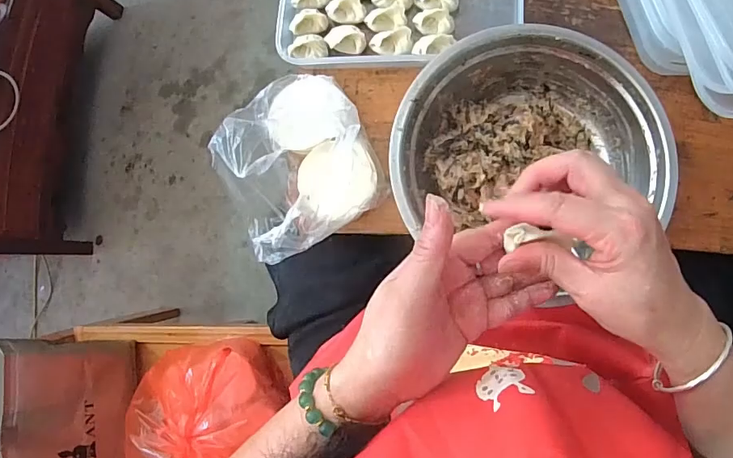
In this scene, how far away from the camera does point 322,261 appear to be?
1.737 feet

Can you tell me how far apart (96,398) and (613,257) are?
26.56 inches

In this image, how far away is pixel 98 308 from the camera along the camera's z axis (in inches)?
48.21

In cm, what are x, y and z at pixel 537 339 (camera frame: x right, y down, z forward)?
(15.9, 10.1, 43.7)

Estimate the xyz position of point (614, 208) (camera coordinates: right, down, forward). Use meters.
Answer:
(0.129, -0.014, 0.240)

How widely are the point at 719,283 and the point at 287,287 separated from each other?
0.501 m

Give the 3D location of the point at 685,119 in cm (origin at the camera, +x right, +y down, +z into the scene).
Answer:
(33.5, -13.4, 45.1)

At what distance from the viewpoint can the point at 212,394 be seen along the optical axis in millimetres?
555

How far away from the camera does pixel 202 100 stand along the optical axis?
1182 mm

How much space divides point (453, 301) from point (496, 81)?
26.2cm

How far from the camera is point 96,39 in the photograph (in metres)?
1.226

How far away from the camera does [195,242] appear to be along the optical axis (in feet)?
3.758

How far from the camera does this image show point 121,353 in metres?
0.664

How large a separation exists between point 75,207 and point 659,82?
1.347 m

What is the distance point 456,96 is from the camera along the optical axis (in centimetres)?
46.8

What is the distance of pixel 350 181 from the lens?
0.443 meters
